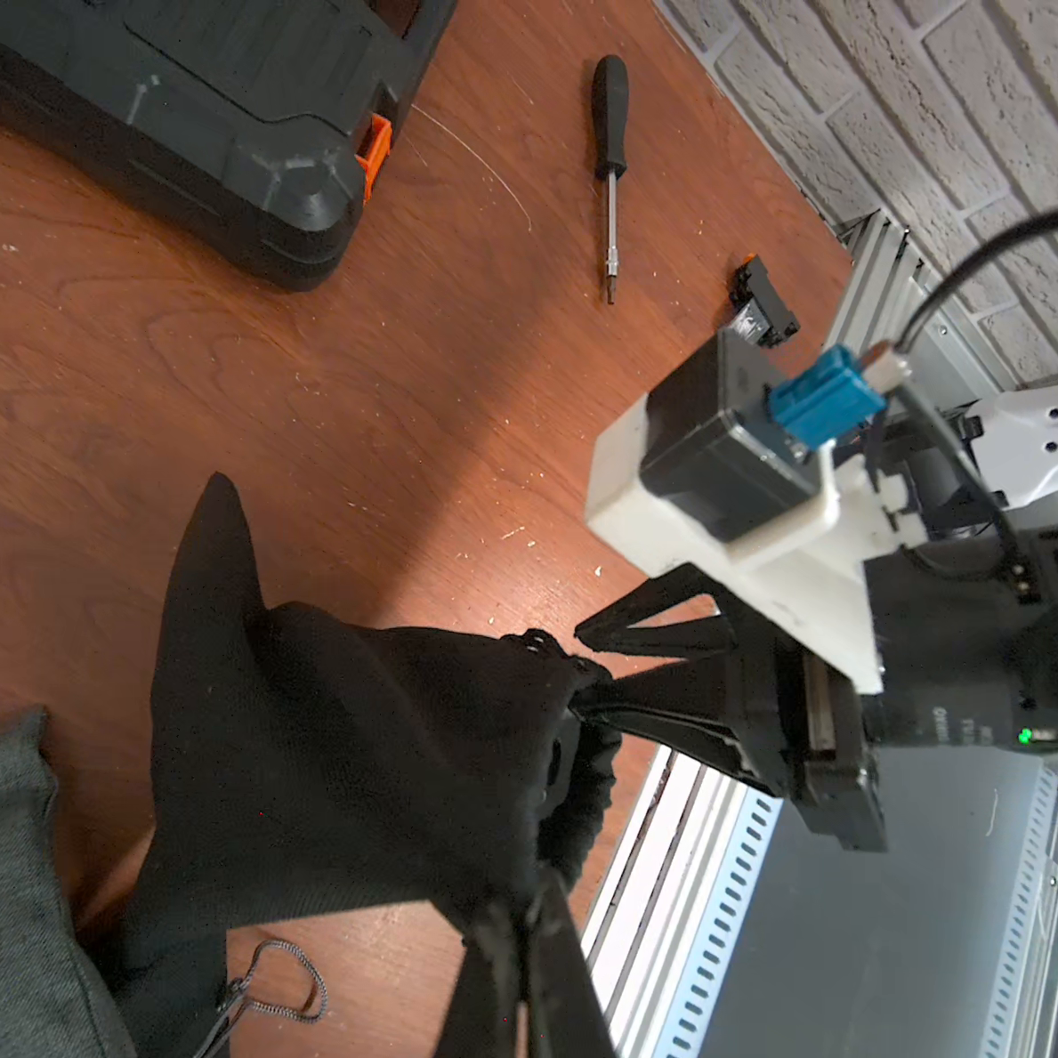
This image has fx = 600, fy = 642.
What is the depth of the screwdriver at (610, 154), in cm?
42.3
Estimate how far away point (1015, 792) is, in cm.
62.2
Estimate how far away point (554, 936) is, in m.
0.08
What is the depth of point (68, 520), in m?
0.30
